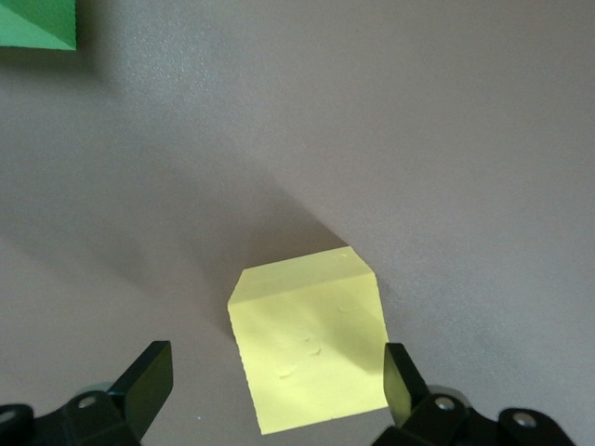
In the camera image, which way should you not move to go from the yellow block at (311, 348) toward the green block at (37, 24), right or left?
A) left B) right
B)
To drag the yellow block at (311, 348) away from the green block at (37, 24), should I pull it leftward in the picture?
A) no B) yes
A)
